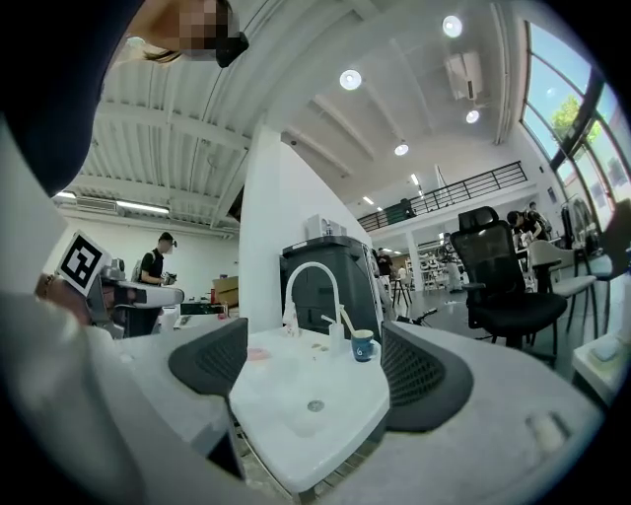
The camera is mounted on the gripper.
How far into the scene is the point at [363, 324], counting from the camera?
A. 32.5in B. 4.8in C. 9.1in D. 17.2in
A
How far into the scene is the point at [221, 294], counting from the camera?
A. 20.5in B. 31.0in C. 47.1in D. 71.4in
D
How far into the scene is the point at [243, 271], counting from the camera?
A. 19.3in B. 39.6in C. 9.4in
B
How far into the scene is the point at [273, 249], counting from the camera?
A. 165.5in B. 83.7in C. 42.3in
C
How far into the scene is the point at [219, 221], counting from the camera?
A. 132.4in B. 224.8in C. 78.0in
A
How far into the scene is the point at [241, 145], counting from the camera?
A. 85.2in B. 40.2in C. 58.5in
C
